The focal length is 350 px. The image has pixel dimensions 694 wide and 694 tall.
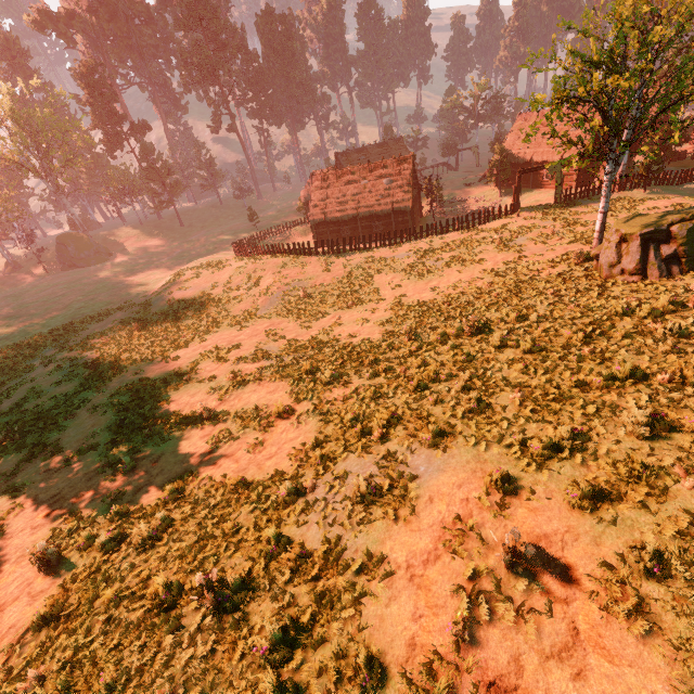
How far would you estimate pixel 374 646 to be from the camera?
4.93 m

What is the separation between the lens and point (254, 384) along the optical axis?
50.5 feet

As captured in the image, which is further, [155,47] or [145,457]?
[155,47]

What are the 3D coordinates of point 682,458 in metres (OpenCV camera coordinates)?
(5.89, 1.95, 6.09)

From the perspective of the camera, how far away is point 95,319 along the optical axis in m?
31.0

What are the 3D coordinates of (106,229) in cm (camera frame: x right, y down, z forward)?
(-4668, -2287, 6744)

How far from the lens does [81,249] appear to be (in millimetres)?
54438

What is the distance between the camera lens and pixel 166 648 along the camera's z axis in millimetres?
5828

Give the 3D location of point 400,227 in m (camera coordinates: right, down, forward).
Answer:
(6.14, -13.70, 39.69)

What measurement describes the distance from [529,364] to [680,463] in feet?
14.0

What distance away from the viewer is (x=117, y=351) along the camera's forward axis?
2297 centimetres

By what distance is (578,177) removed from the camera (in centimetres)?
3791

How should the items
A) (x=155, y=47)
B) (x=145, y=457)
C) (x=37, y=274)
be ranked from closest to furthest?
(x=145, y=457) → (x=37, y=274) → (x=155, y=47)

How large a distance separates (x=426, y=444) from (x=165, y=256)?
2123 inches

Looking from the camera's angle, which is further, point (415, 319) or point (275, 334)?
point (275, 334)

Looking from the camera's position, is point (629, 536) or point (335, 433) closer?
point (629, 536)

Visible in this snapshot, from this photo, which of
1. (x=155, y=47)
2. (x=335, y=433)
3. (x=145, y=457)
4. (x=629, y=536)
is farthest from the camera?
(x=155, y=47)

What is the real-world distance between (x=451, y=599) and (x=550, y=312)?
1156cm

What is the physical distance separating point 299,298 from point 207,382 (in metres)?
10.4

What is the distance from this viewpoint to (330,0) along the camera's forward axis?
75.8 meters

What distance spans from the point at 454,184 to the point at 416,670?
61378 millimetres

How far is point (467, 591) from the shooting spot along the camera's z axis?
5238mm

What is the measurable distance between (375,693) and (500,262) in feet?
72.4
